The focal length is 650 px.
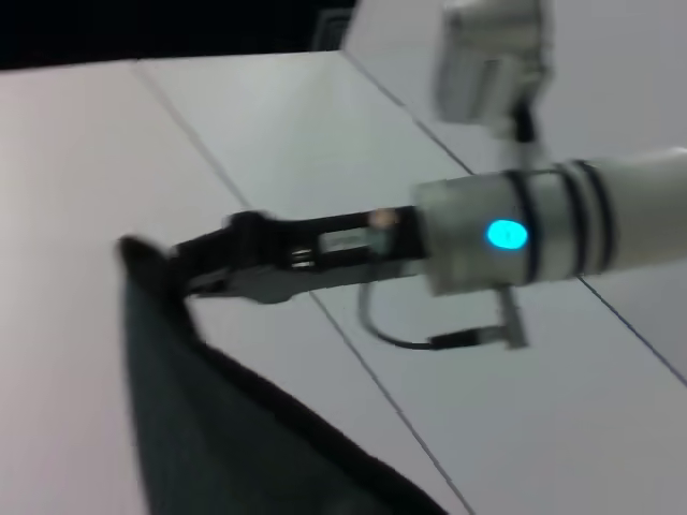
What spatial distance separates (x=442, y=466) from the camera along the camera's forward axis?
60.7 centimetres

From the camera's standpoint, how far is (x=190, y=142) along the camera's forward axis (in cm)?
82.4

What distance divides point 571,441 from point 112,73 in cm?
72.2

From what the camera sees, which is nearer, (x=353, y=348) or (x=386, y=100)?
(x=353, y=348)

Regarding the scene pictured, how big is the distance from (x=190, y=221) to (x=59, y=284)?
16.0cm

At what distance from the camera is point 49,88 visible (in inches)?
32.20

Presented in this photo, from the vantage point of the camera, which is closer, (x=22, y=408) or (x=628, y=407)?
(x=22, y=408)

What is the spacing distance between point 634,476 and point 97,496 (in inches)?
20.06

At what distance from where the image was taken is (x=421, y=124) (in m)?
0.994

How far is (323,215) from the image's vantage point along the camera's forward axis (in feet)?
2.620

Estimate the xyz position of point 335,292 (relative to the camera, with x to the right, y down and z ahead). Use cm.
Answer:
(-0.1, 3.5, 71.9)

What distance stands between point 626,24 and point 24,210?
69.6 centimetres

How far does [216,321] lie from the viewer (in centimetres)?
64.4

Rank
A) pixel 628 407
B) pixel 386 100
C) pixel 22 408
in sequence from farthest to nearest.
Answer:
1. pixel 386 100
2. pixel 628 407
3. pixel 22 408

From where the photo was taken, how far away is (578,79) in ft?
2.679

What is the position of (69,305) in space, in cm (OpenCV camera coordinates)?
(-24.6, 4.1, 60.8)

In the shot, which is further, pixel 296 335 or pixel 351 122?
pixel 351 122

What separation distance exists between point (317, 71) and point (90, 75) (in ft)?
1.116

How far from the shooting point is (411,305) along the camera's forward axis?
0.737 metres

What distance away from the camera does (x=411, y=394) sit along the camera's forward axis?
2.139ft

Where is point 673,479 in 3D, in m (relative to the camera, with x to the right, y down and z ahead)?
(0.346, 0.225, 0.677)

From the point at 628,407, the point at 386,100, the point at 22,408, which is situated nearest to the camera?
the point at 22,408

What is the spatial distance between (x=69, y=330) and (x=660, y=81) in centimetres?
68.2
